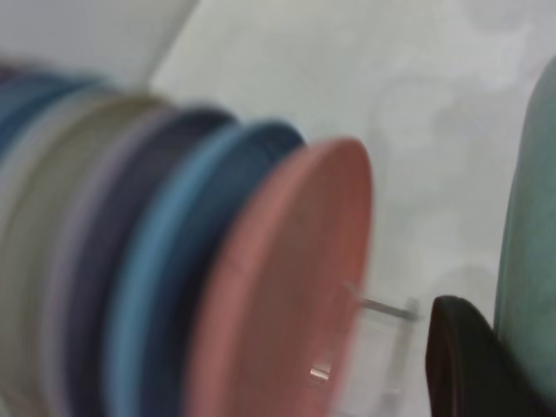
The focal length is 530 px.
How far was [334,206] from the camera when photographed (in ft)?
1.03

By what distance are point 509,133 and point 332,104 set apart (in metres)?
0.14

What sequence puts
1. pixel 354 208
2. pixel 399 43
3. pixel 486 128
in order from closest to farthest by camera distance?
pixel 354 208 < pixel 486 128 < pixel 399 43

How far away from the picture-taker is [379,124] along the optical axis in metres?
0.44

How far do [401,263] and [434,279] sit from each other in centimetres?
2.6

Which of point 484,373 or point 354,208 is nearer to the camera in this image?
point 484,373

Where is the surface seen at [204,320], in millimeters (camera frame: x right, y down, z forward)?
(-30, 40, 202)

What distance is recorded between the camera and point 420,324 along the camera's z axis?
374 mm

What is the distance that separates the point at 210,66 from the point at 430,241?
0.26 m

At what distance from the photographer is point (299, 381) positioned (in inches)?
13.03

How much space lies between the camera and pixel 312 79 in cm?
47.4

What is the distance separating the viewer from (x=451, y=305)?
0.394 feet

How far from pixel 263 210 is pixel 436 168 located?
250 mm

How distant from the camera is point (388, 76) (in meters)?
0.46

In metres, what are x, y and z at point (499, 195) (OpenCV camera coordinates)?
(0.162, -0.014, 0.402)

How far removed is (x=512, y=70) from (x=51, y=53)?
15.89 inches

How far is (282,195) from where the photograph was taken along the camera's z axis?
21.1 centimetres

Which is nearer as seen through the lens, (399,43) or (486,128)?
(486,128)

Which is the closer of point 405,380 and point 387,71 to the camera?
point 405,380

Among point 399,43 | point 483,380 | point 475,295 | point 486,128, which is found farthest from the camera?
point 399,43

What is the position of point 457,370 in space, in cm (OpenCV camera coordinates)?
(3.1, 2.8, 9.8)

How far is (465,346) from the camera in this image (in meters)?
0.10

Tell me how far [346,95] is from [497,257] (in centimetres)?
18.4
